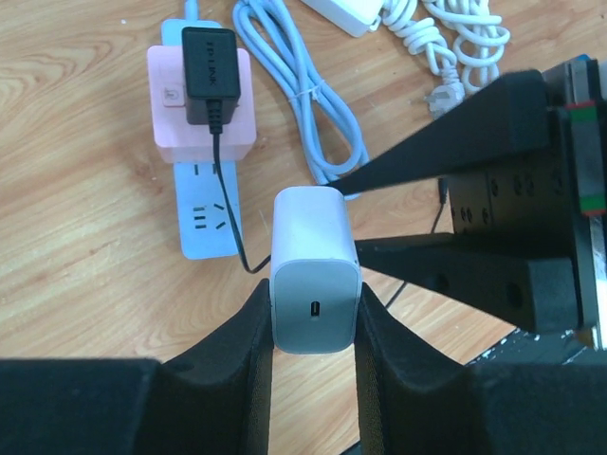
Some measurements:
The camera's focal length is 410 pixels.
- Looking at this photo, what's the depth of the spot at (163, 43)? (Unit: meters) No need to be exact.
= 0.29
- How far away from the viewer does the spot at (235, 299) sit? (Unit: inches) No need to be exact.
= 13
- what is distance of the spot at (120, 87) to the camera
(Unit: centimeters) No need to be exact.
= 31
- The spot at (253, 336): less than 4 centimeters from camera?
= no
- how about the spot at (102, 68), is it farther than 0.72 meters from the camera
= no
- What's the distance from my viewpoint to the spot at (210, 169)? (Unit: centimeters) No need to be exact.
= 30
